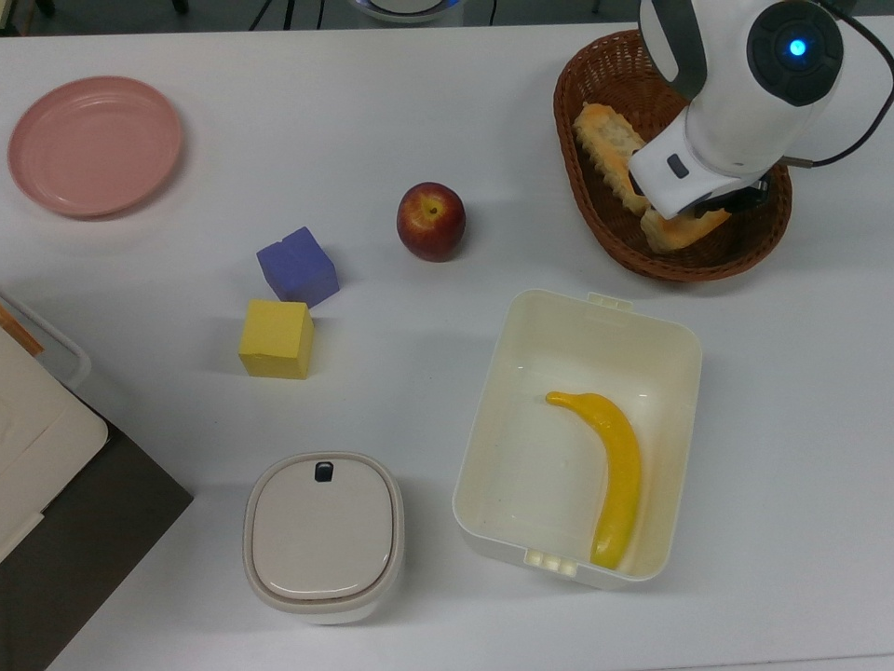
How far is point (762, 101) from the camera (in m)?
0.578
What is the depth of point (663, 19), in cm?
62.8
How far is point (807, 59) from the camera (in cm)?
56.9
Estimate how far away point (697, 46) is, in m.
0.618
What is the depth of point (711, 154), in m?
0.680
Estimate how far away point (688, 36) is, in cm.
62.0
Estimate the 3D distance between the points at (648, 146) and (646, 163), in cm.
1.4
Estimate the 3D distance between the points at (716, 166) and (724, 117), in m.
0.076
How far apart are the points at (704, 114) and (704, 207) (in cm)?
25.3
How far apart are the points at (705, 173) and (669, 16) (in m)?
0.138
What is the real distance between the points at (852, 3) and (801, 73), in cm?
12.7
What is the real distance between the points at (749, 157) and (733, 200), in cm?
20.8
